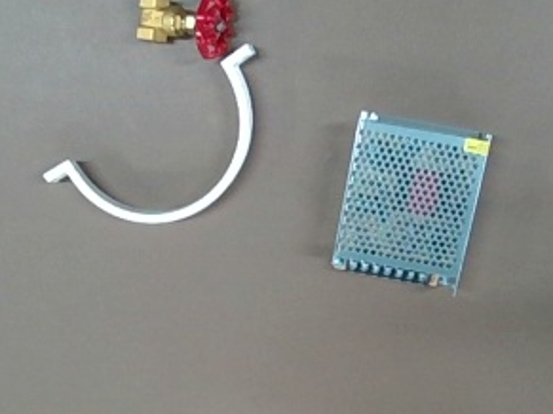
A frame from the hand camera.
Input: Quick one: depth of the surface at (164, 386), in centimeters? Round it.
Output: ~64 cm.
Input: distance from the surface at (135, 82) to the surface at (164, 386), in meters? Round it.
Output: ~0.26 m.
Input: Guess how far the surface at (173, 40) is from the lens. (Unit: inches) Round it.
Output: ~24 in.
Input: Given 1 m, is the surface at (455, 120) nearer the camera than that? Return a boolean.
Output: True
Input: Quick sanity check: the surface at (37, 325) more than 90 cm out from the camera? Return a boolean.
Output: False
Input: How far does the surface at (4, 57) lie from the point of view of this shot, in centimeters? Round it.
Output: ~61 cm.
